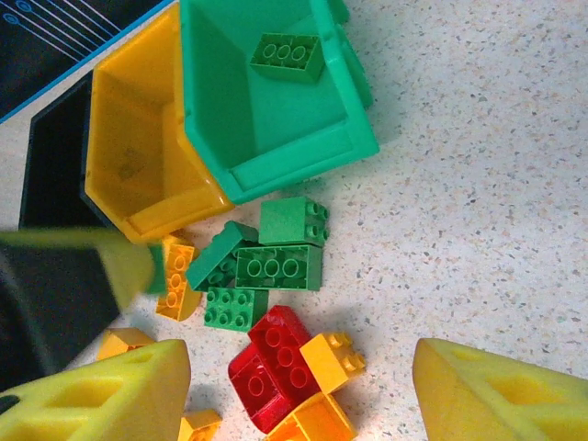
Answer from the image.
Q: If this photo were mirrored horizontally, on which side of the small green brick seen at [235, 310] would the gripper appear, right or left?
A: Left.
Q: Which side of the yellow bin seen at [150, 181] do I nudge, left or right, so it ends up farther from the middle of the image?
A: Right.
